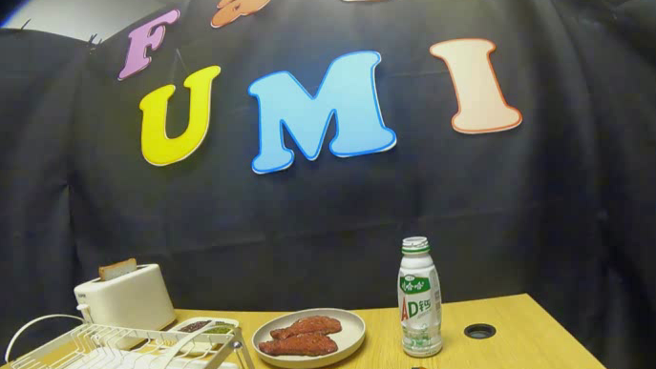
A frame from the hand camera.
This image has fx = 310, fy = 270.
Of point 362,78 and the upright plastic bottle at pixel 420,297, the shallower in depth is the upright plastic bottle at pixel 420,297.
The picture puts the cream toaster at pixel 127,296 at a depth of 521 millimeters.
The camera's distance to point 185,73 comes out to 844 millimeters.
The estimated distance from the upright plastic bottle at pixel 420,297 to the shallow pale dish at pixel 310,338 is 217 millimeters.
Depth-wise, of the shallow pale dish at pixel 310,338 and point 332,92, the nearer is the shallow pale dish at pixel 310,338.
The estimated depth of point 603,109 from the camera is 491 millimeters.
